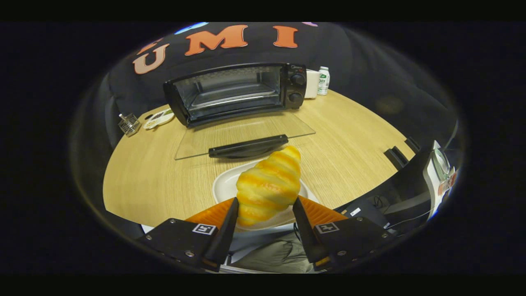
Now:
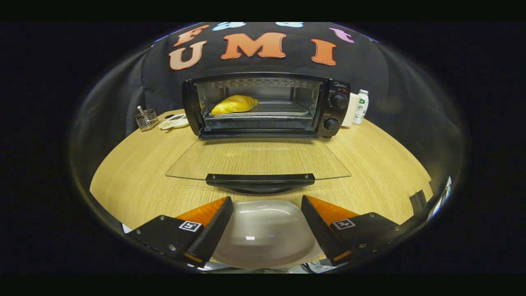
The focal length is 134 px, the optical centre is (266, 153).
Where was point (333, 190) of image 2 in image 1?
[307, 148]
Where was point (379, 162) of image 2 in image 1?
[344, 123]
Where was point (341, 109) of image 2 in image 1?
[301, 85]
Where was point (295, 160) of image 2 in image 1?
[271, 129]
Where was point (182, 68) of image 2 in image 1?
[147, 71]
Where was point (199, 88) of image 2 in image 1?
[178, 86]
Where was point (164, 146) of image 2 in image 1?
[157, 143]
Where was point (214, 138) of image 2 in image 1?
[201, 124]
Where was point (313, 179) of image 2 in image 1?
[286, 137]
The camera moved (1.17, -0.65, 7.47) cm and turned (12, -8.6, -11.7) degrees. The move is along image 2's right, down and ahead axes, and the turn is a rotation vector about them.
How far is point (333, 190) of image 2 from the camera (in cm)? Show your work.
Same point in image 1: (307, 148)
Lens distortion: too large to triangulate
Estimated depth: about 20.9 cm
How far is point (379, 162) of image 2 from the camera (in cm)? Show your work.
Same point in image 1: (344, 123)
Lens distortion: too large to triangulate
Estimated depth: about 27.0 cm
